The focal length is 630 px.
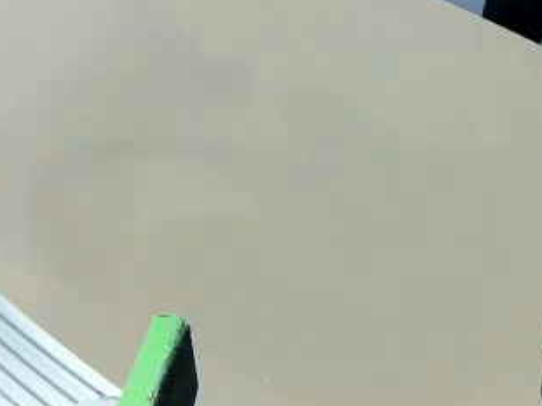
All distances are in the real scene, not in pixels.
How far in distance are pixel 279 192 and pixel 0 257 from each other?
349 millimetres

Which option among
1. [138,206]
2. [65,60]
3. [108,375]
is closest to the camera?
[108,375]

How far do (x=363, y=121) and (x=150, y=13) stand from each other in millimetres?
322

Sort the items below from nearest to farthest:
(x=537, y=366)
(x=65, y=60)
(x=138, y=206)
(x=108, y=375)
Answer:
(x=537, y=366) < (x=108, y=375) < (x=138, y=206) < (x=65, y=60)

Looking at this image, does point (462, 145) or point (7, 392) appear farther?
point (7, 392)

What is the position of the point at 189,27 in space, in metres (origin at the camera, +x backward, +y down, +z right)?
(-0.787, -0.222, -0.109)

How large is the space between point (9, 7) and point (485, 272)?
2.419 ft

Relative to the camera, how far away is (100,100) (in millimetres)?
770

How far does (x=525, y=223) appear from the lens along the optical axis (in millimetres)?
648

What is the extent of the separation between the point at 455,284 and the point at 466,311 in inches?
1.18

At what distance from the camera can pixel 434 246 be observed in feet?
2.150

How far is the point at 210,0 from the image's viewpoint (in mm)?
796

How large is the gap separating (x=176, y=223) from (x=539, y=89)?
452 millimetres

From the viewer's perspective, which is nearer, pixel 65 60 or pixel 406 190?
pixel 406 190

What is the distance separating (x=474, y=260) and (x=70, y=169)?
1.574ft

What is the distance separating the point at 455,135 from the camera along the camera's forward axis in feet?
2.272

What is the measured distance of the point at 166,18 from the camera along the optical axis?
2.613 ft

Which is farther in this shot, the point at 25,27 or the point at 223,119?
the point at 25,27

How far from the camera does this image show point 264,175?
27.88 inches

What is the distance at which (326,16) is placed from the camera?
76.5 cm

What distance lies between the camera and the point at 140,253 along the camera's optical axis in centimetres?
69.9

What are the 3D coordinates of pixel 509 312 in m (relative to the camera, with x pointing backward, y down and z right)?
(-0.622, 0.118, 0.245)

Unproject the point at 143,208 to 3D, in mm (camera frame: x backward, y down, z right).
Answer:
(-716, 7, -146)
